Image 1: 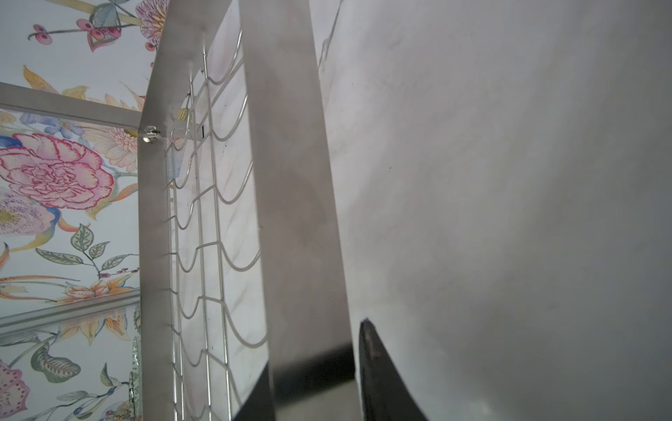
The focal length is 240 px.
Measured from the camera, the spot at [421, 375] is 10.2 centimetres away.
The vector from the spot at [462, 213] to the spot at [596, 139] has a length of 3.9 centimetres.
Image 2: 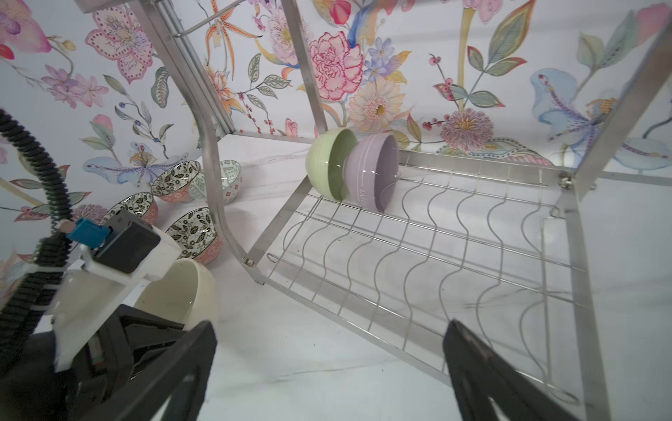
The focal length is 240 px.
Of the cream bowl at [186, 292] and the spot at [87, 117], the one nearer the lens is the cream bowl at [186, 292].
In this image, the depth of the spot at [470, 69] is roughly 40.9 centimetres.
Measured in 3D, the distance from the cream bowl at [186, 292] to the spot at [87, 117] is 52.0 centimetres.
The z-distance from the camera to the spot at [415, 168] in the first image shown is 10.2 centimetres.
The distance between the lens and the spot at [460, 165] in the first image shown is 8.9 centimetres.
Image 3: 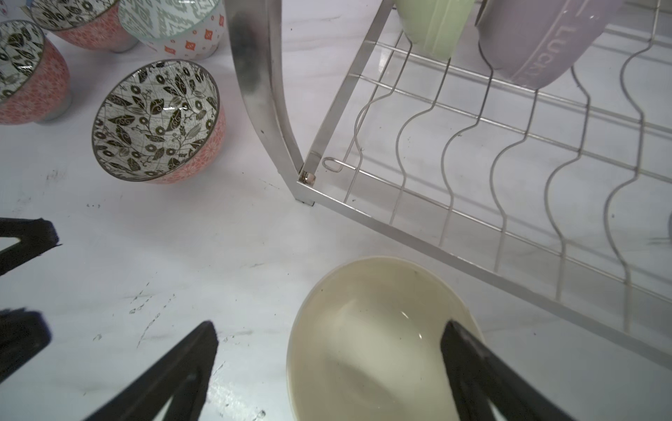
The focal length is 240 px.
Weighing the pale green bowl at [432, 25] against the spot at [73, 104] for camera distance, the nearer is the pale green bowl at [432, 25].
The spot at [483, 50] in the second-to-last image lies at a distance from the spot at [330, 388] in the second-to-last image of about 51.2 centimetres.
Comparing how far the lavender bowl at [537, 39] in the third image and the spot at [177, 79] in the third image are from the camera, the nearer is the lavender bowl at [537, 39] in the third image.
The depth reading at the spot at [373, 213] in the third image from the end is 11.8 centimetres.
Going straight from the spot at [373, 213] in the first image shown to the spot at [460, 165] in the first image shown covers 4.4 centimetres.
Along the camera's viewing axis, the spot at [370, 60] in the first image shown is 11.8 centimetres out.
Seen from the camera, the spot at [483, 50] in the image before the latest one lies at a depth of 38.4 centimetres.
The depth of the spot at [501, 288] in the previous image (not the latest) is 29.3 centimetres.
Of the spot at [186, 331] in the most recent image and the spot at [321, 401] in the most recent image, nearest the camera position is the spot at [321, 401] in the most recent image.
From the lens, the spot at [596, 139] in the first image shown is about 6.5 centimetres away.
